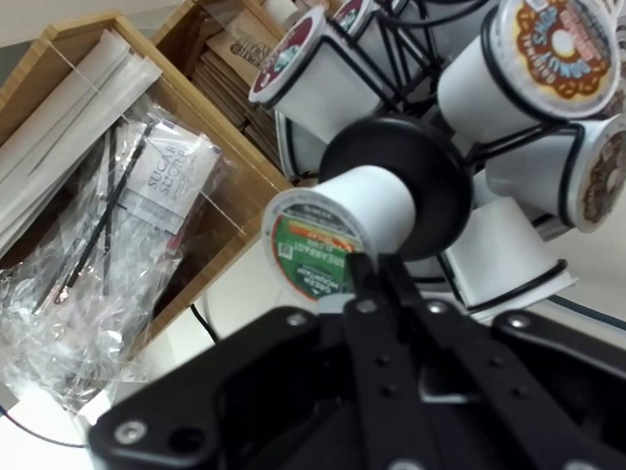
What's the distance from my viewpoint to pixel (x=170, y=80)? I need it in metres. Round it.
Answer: about 0.31 m
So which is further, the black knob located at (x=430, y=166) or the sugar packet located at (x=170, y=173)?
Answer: the sugar packet
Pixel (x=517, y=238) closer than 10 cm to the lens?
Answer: no
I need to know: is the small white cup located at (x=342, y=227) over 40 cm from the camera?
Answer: no
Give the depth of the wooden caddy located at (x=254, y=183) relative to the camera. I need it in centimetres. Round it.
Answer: about 31 cm
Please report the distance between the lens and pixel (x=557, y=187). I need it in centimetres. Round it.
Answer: about 21 cm
